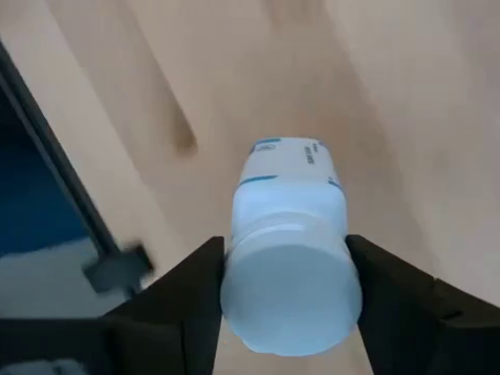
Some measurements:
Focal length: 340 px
What does the white bottle measure across in m?
Answer:
Approx. 0.030 meters.
